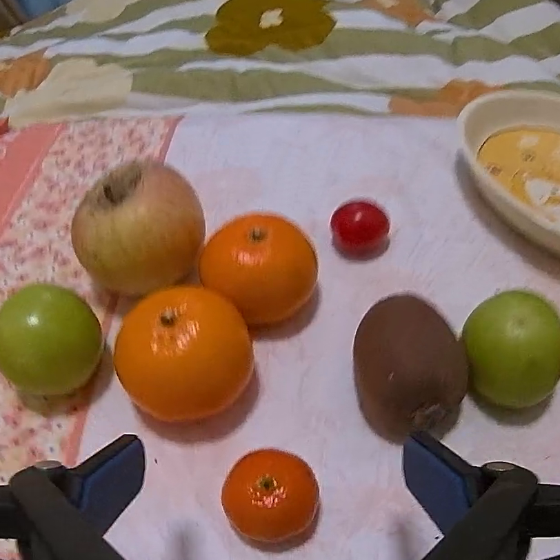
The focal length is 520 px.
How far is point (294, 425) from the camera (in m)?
0.234
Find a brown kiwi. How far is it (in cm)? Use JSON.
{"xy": [410, 365], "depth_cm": 20.9}
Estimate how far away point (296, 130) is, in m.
0.387
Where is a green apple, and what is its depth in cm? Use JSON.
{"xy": [514, 347], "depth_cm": 20.5}
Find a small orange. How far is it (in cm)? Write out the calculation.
Location: (271, 496)
Edge pixels: (221, 496), (319, 496)
Size in the image = 319 - 221 = 98 px
Actual size ≈ 3.8 cm
Distance = focal length · actual size / size in the image = 520 · 3.8 / 98 = 20.2 cm
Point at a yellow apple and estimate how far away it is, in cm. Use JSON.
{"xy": [138, 227], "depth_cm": 24.1}
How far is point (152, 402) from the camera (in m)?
0.212
